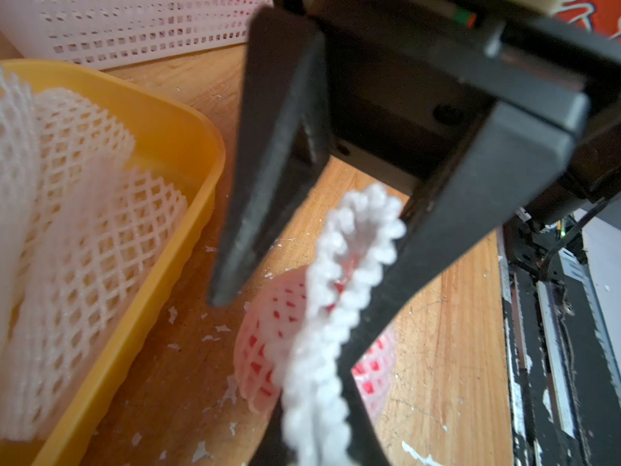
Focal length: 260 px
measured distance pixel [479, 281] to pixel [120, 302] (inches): 12.2
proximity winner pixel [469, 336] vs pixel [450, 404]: pixel [450, 404]
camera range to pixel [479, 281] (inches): 10.8
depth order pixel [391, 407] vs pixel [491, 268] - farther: pixel [491, 268]
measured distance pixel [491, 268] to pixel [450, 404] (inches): 6.1
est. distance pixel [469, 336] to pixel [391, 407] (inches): 4.0
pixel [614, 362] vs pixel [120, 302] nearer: pixel [120, 302]
